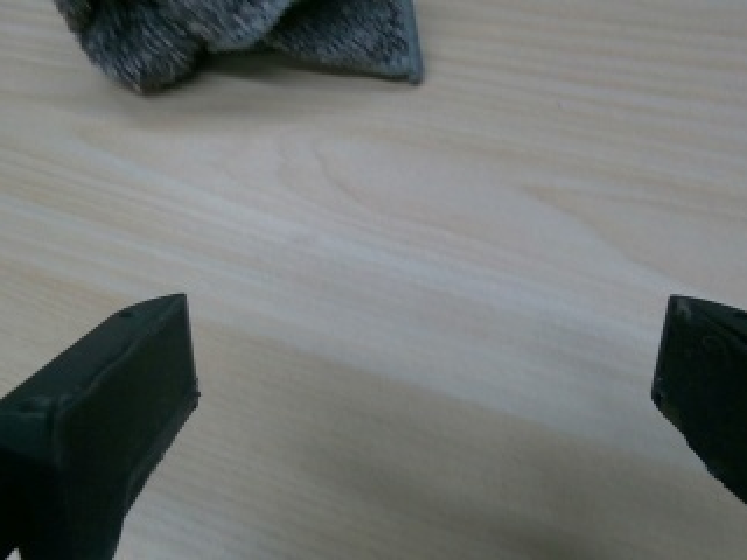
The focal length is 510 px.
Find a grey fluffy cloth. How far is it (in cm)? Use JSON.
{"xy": [145, 38], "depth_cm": 17.5}
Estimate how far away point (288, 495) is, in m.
0.123
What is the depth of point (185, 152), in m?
0.175
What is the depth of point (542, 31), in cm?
19.2
